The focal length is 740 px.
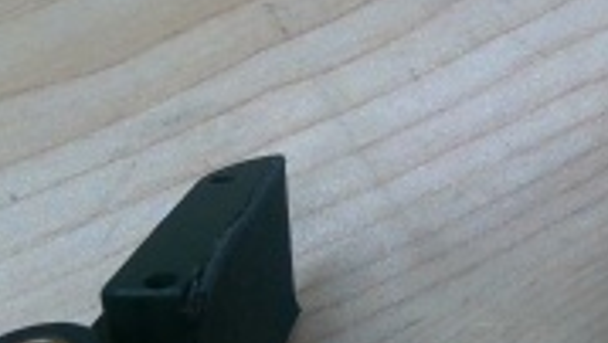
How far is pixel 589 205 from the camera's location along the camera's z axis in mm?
110

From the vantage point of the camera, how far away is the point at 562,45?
0.126m

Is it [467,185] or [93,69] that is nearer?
[467,185]

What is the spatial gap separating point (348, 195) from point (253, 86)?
0.091 ft

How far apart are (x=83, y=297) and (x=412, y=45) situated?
0.068 meters

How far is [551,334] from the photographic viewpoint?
0.101 m

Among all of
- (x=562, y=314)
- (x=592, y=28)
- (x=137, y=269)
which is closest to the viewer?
(x=137, y=269)

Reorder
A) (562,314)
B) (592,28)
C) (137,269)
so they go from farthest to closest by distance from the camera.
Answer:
(592,28)
(562,314)
(137,269)

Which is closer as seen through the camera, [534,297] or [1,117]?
[534,297]

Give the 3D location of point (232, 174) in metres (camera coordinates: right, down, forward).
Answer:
(-0.008, 0.001, 0.091)

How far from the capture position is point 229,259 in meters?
0.074

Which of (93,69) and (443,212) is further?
(93,69)

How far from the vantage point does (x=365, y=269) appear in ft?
0.365

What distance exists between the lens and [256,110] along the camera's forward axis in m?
0.129

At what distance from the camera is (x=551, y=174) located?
0.374ft

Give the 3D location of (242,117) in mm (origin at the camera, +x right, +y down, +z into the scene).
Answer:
(-10, -9, 129)

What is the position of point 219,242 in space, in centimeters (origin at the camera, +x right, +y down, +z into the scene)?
(-0.8, 0.7, 7.4)

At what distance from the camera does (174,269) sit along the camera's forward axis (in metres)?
0.070

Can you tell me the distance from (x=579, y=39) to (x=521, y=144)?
0.083ft

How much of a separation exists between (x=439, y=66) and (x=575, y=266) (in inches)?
1.70

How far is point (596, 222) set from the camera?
10.9 cm

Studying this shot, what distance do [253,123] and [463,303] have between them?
47 millimetres

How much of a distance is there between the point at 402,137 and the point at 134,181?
1.72 inches
